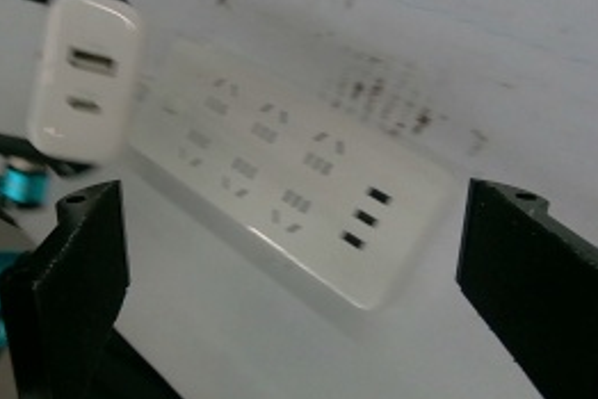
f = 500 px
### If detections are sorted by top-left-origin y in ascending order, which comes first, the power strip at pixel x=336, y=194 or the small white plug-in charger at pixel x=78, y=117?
the small white plug-in charger

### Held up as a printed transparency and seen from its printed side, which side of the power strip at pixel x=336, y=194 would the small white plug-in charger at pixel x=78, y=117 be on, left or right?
left

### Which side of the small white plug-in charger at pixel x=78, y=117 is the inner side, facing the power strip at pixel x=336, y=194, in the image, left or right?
right

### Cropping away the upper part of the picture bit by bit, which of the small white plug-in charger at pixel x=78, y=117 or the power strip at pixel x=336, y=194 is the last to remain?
the power strip

